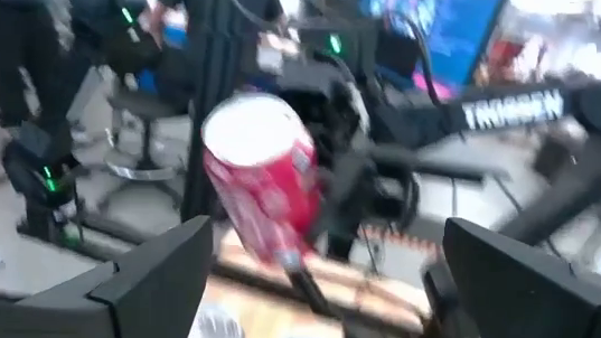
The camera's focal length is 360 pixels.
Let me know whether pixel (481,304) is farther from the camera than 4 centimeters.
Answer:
yes
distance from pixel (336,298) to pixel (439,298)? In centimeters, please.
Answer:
13.7 centimeters
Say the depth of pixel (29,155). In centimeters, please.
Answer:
47.2 centimeters
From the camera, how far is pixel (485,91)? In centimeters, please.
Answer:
35.9 centimeters
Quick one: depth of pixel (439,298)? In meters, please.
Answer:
0.465 meters
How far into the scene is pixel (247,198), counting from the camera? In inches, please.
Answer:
7.5 inches
